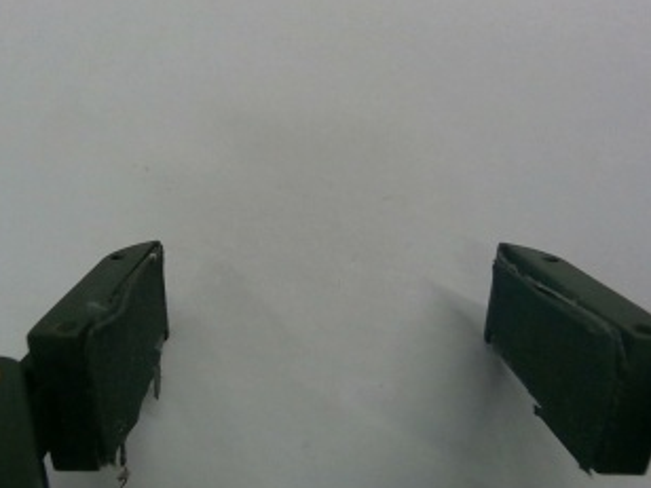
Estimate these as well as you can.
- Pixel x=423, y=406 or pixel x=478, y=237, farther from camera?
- Pixel x=478, y=237.
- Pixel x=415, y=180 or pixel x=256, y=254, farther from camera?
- Pixel x=415, y=180.
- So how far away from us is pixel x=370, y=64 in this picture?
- 17.1 cm.
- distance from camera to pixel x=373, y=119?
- 15.7 cm.
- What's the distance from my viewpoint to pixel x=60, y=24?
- 16.1 cm.
